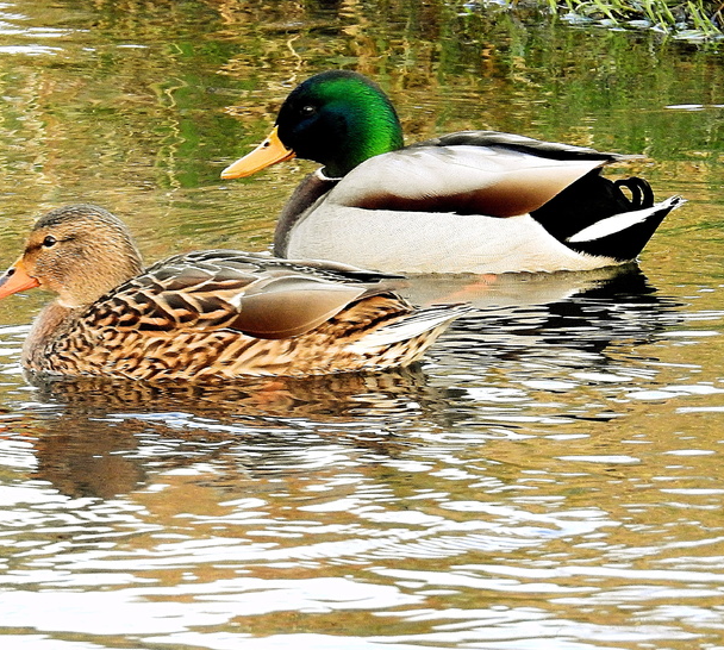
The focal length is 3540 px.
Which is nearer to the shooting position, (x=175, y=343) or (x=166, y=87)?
(x=175, y=343)

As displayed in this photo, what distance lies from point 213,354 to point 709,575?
15.5ft

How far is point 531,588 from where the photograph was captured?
871 centimetres

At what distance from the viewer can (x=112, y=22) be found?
89.3ft

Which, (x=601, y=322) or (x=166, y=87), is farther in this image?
(x=166, y=87)

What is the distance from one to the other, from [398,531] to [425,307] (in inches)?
192

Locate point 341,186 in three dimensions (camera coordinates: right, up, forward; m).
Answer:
(-0.10, 0.66, 16.92)

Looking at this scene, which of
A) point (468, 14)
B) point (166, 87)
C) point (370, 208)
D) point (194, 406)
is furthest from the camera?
point (468, 14)

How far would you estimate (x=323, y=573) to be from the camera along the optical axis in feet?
29.7

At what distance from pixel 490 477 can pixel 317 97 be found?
7.57m

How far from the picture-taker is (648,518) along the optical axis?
9.68m

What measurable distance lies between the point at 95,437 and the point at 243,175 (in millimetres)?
6312

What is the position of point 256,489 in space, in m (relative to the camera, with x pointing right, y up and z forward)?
(-0.31, -0.49, 10.43)

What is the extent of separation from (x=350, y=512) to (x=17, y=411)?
9.25 ft

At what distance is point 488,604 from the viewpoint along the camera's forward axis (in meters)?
8.56

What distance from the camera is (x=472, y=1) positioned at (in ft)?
94.0

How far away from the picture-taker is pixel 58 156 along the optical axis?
20.0 m

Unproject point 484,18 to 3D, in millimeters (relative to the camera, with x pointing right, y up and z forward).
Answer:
(945, 2375, 27455)

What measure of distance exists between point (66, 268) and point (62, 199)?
3957 mm

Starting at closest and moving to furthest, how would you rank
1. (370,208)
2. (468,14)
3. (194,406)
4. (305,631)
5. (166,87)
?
(305,631) → (194,406) → (370,208) → (166,87) → (468,14)

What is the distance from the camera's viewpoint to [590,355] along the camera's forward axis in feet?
44.4

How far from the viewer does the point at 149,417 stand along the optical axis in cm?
1231

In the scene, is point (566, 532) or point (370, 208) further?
point (370, 208)
